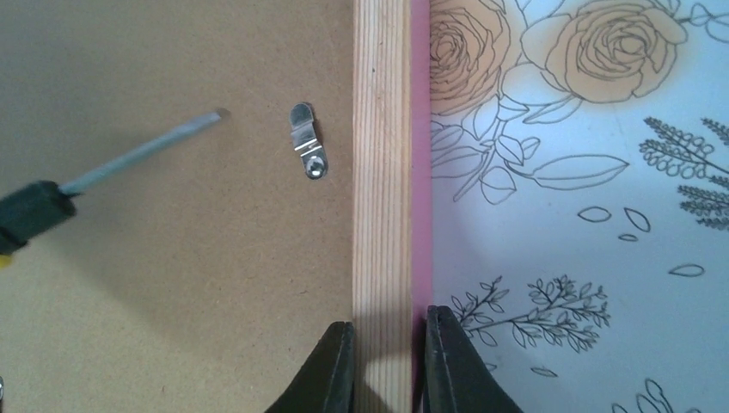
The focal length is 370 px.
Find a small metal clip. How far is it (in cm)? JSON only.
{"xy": [307, 145], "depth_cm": 10.9}
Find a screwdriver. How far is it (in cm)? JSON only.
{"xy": [36, 208], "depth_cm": 9.8}
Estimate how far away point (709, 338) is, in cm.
7.8
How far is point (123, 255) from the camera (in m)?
0.141
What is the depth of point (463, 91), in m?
0.102
